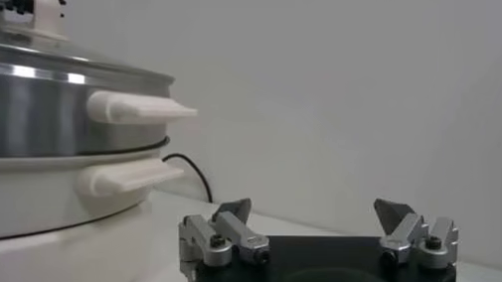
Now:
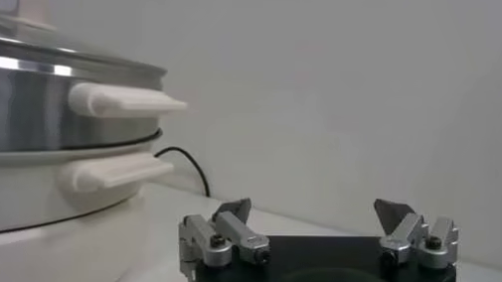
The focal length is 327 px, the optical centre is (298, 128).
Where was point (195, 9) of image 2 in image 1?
[196, 17]
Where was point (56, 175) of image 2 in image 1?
[73, 179]
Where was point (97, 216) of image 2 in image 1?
[110, 221]
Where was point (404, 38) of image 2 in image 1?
[402, 43]
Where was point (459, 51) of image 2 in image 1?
[456, 56]
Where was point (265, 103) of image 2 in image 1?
[267, 109]
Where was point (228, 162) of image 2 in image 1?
[230, 167]
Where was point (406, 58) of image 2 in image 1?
[404, 63]
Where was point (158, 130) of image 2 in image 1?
[166, 137]
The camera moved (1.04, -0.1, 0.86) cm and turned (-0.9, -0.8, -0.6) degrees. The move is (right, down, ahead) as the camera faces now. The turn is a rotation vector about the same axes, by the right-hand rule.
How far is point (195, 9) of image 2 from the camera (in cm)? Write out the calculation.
Match in image 1: (196, 17)
Lens distortion: small
Without the rotation = (196, 17) rotated by (0.9, 0.8, 0.6) degrees = (202, 11)
Disparity in x = 202 - 195 = 7 px, too small to triangulate
Depth by eye ≈ 60.6 cm
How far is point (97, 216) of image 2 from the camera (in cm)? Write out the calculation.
Match in image 1: (110, 221)
Lens distortion: small
Without the rotation = (110, 221) rotated by (0.9, 0.8, 0.6) degrees = (116, 213)
Disparity in x = 116 - 97 = 19 px
Pixels from centre = 116 - 298 = -182 px
Depth = (focal length × move right - pixels from centre × move ahead) / disparity = (327 × 1.04 - (-182) × 0.86) / 19 = (340.08 - (-156.52)) / 19 = 496.6 / 19 = 26.1 cm
